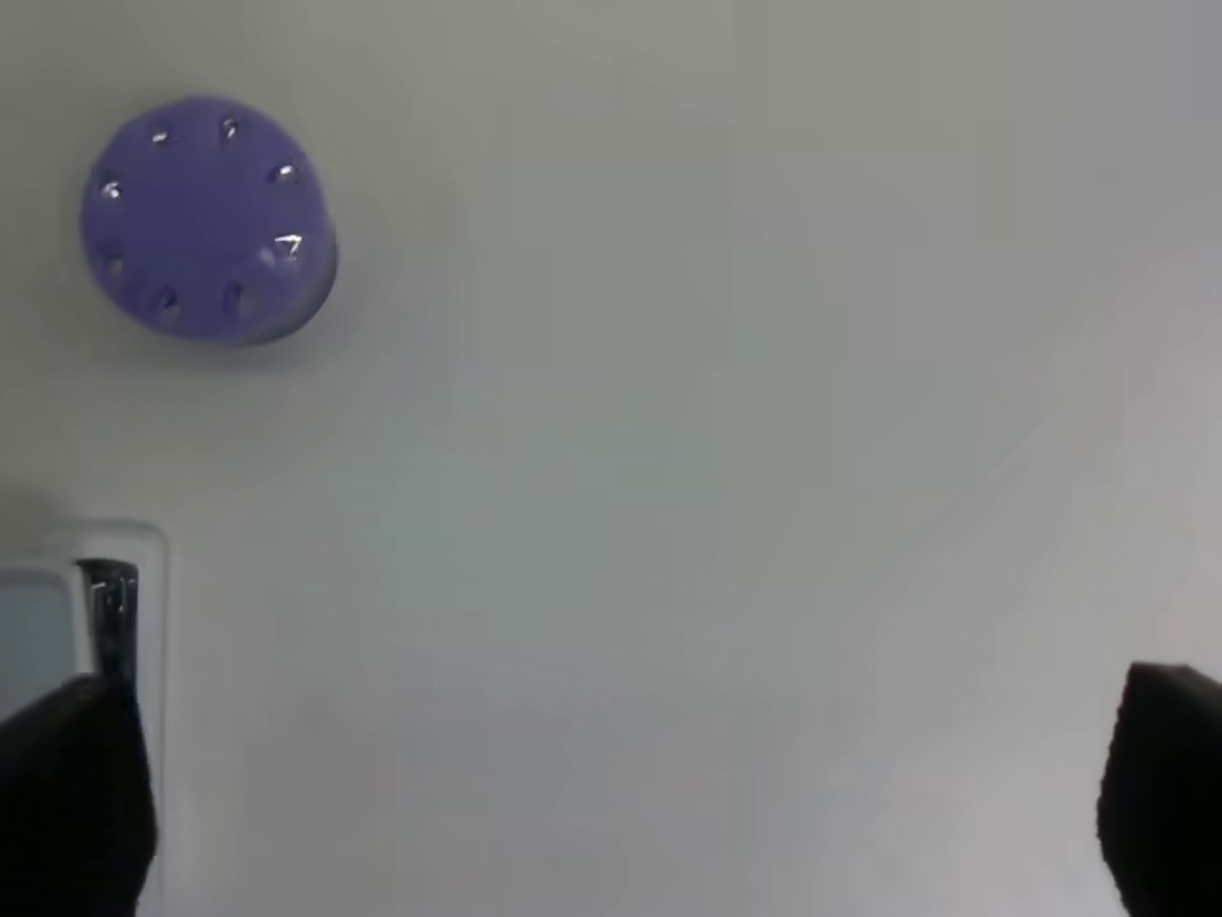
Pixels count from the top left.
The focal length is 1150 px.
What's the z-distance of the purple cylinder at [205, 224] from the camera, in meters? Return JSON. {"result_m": 0.369}
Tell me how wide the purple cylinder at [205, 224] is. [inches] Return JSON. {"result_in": 3.0}
